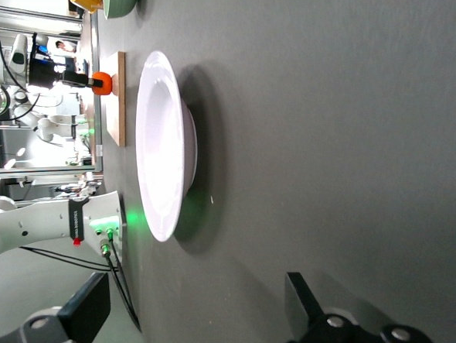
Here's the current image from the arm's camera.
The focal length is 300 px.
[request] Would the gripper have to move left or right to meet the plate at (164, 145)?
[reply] Left
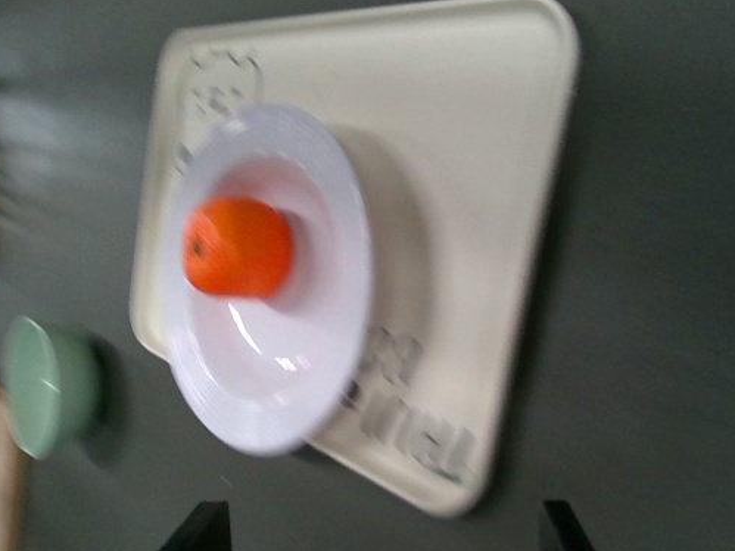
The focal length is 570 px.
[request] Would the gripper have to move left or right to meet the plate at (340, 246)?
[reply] Left
